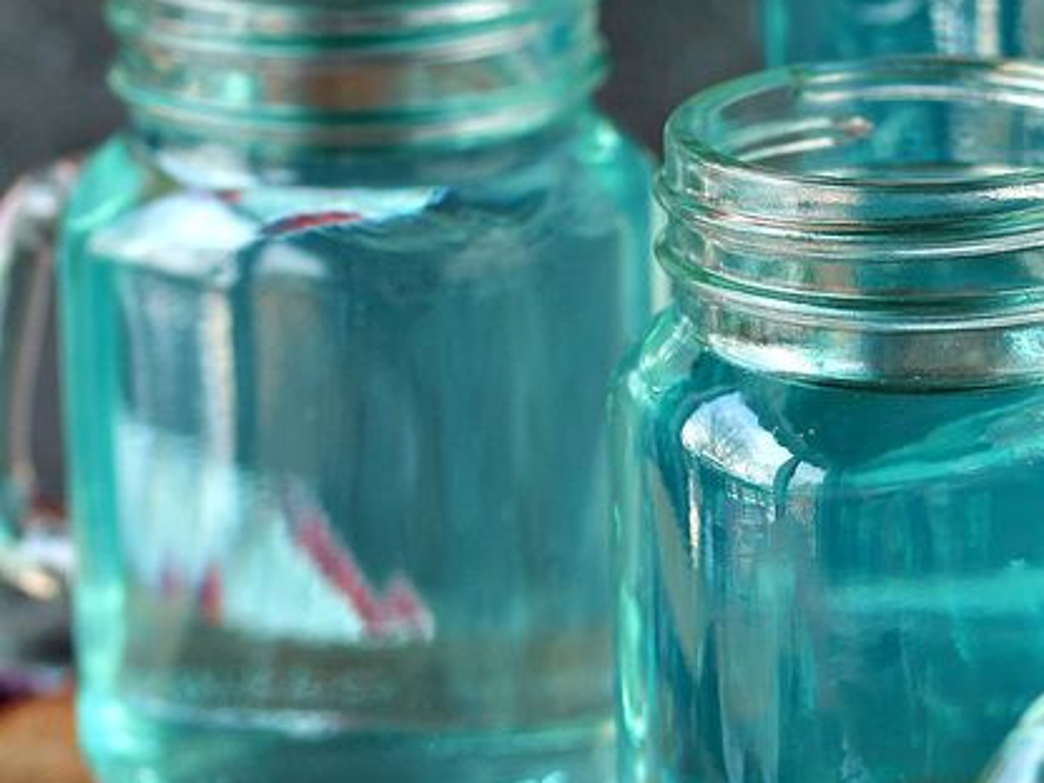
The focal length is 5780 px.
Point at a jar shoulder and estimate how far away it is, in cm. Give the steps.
Location: (347, 197)
Endpoints: (71, 207), (646, 179)
Size in pixels = sqrt((646 - 71)^2 + (207 - 179)^2) = 576 px
Actual size ≈ 5.1 cm
Depth = focal length * actual size / size in pixels = 5780 * 5.1 / 576 = 51.2 cm
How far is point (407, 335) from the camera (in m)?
0.508
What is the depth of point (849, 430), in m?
0.453
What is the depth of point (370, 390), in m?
0.509
